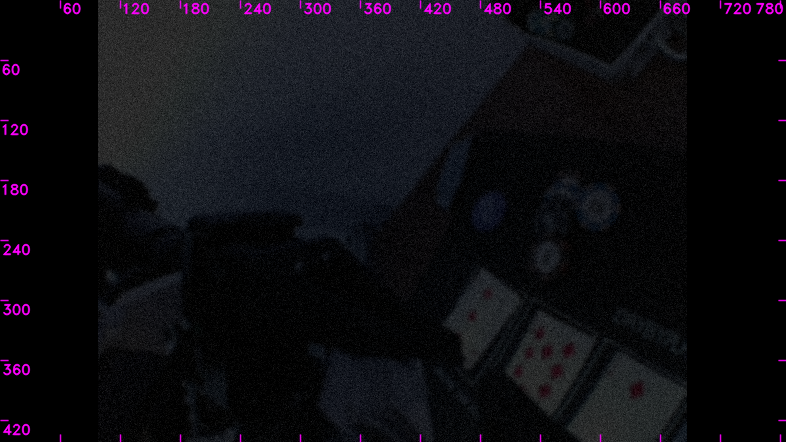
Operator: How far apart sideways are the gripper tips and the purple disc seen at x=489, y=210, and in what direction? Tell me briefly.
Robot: Measured left/right from the fingertips, the purple disc seen at x=489, y=210 sits 9.7cm right.
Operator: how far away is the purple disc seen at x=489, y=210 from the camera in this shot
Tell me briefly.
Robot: Measured from the camera, the purple disc seen at x=489, y=210 is 32.4cm away.
